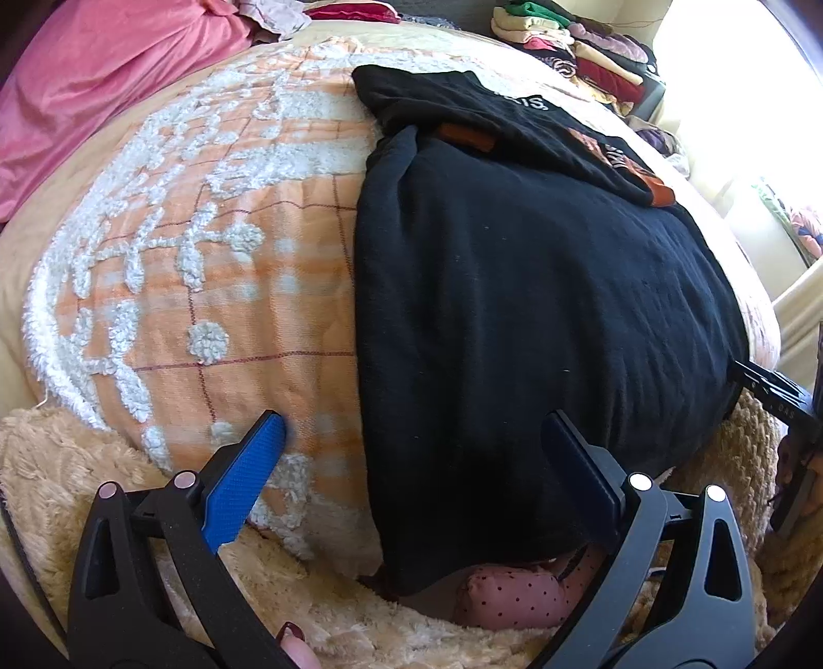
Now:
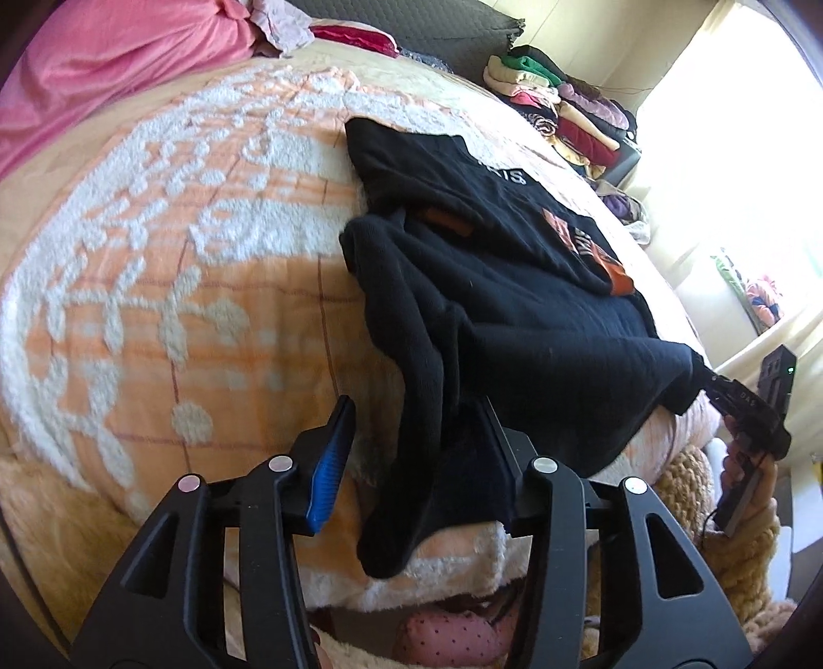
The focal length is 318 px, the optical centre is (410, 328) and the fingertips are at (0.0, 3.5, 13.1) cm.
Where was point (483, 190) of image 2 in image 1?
[501, 111]
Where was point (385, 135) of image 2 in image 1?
[391, 75]
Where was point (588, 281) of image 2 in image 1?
[626, 189]
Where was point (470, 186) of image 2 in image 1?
[487, 107]
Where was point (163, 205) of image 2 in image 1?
[180, 168]
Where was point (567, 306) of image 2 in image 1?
[606, 210]
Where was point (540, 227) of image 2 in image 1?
[568, 141]
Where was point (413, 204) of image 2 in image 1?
[426, 121]
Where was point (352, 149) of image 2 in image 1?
[361, 92]
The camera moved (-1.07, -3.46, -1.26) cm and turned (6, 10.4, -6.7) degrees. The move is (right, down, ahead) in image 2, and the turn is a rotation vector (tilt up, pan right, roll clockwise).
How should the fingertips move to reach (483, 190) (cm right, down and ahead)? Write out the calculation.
In image 1: (501, 111)
Lens distortion: too large to triangulate
Depth by eye: about 29.3 cm
Right of the camera: about 7.3 cm
Down from the camera: about -13.8 cm
Offset = (right, down, depth) - fingertips = (7.3, -13.8, 29.3) - (0.0, 3.5, 13.1) = (7.3, -17.3, 16.2) cm
Between the fingers? no
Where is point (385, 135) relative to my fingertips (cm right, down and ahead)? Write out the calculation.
In image 1: (391, 75)
Lens distortion: too large to triangulate
Depth by eye: about 26.8 cm
Right of the camera: about -2.5 cm
Down from the camera: about -18.7 cm
Offset = (right, down, depth) - fingertips = (-2.5, -18.7, 26.8) - (0.0, 3.5, 13.1) = (-2.5, -22.2, 13.7) cm
Between the fingers? no
